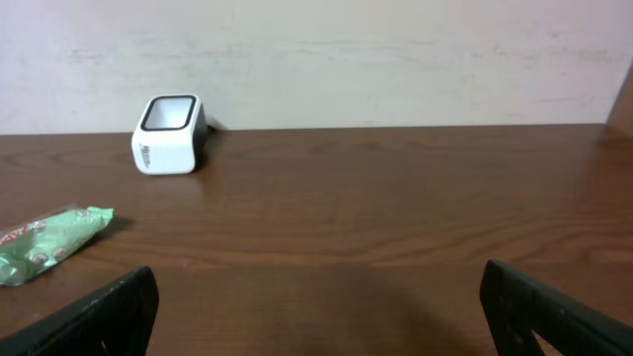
Along the camera's viewing axis, the plain pale wall at (397, 59) is 21.1in out.
The actual distance between point (183, 260) and the plain pale wall at (397, 59) is close to 17.5in.
Measured from the camera, point (498, 275) is 3.4in away.
Given point (230, 315) and point (191, 29), the farther one from the lens is point (191, 29).
Between point (534, 87) and point (241, 218), the one that comes first in depth is point (241, 218).
Seen from the camera, point (512, 88) lies at a depth of 21.9in.
